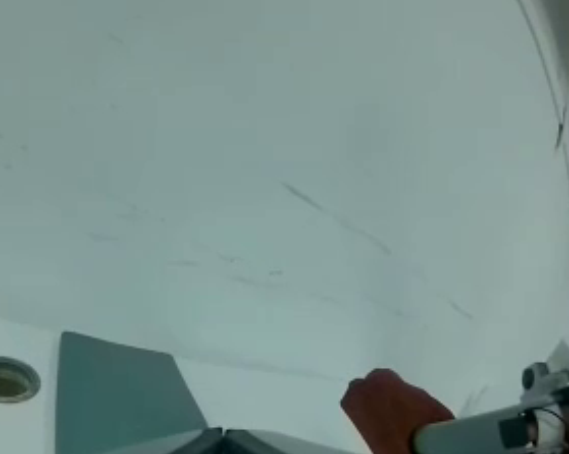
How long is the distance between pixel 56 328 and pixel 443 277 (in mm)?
945

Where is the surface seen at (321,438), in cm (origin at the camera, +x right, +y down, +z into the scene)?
(6.6, 31.0, 39.3)

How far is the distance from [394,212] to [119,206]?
1.808ft

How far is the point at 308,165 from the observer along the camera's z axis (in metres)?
0.53

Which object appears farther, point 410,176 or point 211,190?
point 410,176

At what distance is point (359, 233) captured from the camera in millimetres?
629

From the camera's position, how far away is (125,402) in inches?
9.97

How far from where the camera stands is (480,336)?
1196mm

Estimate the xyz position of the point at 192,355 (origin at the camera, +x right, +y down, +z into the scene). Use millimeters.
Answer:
(-147, 208, 454)

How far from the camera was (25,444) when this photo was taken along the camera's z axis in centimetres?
14.6

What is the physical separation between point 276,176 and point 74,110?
0.996 ft

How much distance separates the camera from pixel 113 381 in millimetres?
274

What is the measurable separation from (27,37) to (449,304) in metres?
1.16

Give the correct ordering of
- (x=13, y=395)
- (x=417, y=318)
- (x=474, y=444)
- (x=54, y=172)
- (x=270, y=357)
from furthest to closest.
(x=417, y=318) → (x=270, y=357) → (x=54, y=172) → (x=13, y=395) → (x=474, y=444)

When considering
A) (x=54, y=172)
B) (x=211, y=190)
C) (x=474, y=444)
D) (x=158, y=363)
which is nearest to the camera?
(x=474, y=444)

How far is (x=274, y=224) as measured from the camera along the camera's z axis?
20.16 inches

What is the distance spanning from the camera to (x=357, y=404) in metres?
0.22

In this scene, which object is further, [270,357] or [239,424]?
[270,357]

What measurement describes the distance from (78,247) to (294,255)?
348 millimetres

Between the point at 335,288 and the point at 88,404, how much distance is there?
0.49 meters

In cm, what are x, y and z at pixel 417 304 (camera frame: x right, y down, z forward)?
(36.7, 20.0, 81.3)

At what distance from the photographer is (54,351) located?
279mm

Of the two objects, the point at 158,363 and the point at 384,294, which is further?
the point at 384,294
